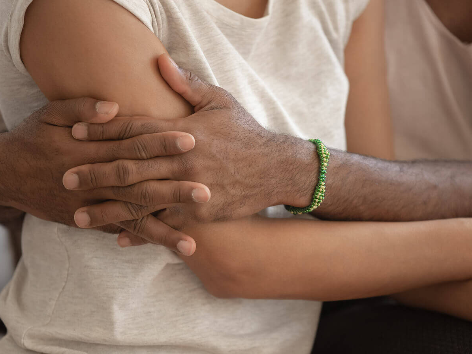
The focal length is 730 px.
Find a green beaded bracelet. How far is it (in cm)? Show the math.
Pixel: (320, 181)
Edge pixels: (305, 213), (325, 146)
Apparent size = sqrt((325 - 305)^2 + (213 - 146)^2) = 70 px
Real size: about 5.4 cm
Distance from the camera = focal length * real size / apparent size = 730 * 5.4 / 70 = 56.3 cm
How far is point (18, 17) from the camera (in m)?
0.490
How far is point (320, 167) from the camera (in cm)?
55.9
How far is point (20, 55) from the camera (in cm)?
51.1
